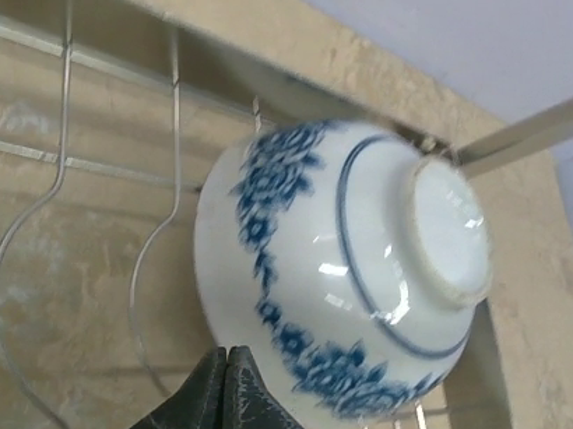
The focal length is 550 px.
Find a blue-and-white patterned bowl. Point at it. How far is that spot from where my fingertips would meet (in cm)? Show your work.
Where the fingertips would meet: pixel (228, 359), depth ≈ 14.8 cm
Blue-and-white patterned bowl: pixel (343, 242), depth ≈ 15.5 cm
Ahead = object depth - fingertip depth = 15.5 - 14.8 = 0.7 cm
Right of the fingertips ≈ 3.2 cm
Down from the fingertips ≈ -3.2 cm
Total distance = sqrt(ahead^2 + right^2 + down^2) = sqrt(0.7^2 + 3.2^2 + (-3.2)^2) = 4.6 cm
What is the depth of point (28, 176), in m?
0.197
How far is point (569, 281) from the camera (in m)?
0.524
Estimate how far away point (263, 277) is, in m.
0.157
